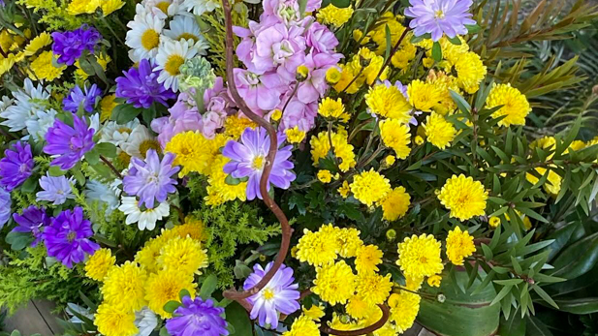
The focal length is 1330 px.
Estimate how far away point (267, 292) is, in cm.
148.5
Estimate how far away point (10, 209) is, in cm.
164.0
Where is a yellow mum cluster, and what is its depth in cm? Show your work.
Pixel: (146, 278)
Edge pixels: (95, 318), (202, 236)
Apparent size = sqrt((202 - 95)**2 + (318 - 236)**2) = 135 px
True size ~ 15.3 cm
Depth = focal length * true size / apparent size = 1330 * 15.3 / 135 = 150.7 cm
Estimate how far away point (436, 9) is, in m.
1.511
